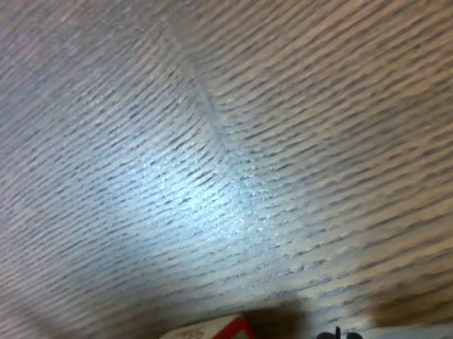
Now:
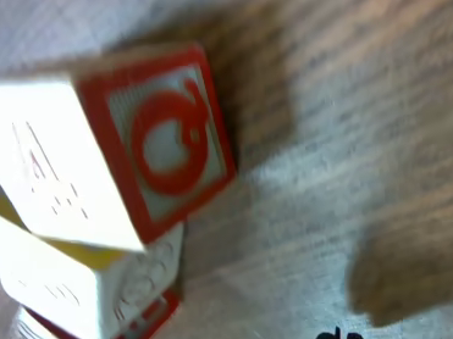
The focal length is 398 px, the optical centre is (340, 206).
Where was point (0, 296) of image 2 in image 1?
out of view
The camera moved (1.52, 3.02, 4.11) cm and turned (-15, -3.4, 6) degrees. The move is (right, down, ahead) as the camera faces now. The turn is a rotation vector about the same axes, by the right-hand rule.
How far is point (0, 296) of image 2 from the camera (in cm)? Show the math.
Match in image 1: out of view, so can't triangulate
Depth by eye ≈ 17.4 cm
